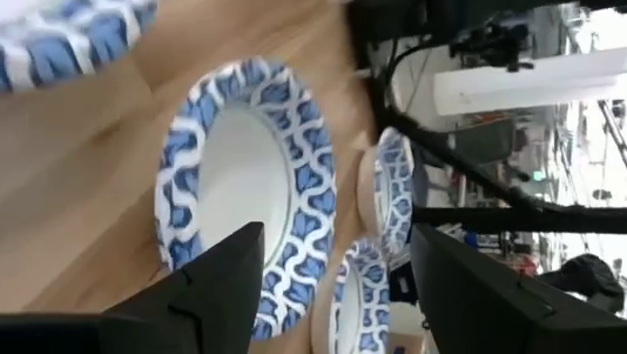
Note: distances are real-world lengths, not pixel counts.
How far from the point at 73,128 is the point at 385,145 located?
1.417 ft

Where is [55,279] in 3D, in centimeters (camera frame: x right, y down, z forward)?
(-12.1, 4.8, 17.5)

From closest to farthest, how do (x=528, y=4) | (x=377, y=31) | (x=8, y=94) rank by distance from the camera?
(x=8, y=94) < (x=528, y=4) < (x=377, y=31)

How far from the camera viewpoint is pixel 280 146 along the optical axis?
12.57 inches

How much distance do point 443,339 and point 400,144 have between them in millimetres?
545

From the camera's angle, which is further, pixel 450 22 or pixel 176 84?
pixel 450 22

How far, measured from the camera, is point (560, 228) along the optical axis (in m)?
0.623

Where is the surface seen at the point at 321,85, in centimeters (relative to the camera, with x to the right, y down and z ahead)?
(0.9, -10.7, 44.4)

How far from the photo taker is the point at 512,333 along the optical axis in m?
0.062

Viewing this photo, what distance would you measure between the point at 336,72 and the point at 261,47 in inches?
6.78

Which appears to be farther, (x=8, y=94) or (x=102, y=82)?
(x=102, y=82)

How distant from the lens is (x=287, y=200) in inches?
12.78

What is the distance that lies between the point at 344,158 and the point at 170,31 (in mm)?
302

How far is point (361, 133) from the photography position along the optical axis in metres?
0.565

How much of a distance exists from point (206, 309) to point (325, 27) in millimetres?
451

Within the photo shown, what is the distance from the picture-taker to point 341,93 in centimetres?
49.9

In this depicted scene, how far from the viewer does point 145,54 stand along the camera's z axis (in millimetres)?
224

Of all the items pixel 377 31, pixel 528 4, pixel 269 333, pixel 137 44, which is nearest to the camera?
pixel 137 44

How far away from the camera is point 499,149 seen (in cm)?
263.3

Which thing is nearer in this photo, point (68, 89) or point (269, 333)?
point (68, 89)

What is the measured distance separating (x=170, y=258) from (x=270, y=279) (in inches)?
4.60

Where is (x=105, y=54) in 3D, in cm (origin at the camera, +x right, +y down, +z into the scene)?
(-8.5, -5.0, 15.4)

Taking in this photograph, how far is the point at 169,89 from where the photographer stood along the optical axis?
240mm
